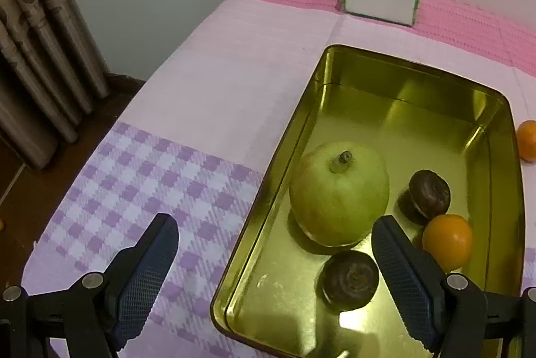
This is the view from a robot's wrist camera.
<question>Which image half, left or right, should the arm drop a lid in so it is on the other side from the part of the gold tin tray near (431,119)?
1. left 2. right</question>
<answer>1.</answer>
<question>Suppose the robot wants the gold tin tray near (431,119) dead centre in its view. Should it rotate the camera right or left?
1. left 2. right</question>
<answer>2.</answer>
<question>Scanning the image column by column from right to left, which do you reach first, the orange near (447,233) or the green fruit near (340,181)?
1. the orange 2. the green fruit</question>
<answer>1.</answer>
